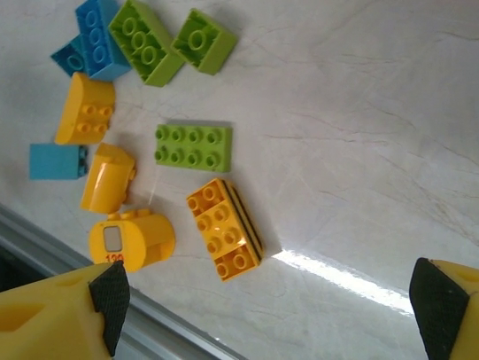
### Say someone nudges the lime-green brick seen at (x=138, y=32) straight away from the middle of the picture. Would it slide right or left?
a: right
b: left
b

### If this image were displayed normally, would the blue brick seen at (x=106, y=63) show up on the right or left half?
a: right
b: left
b

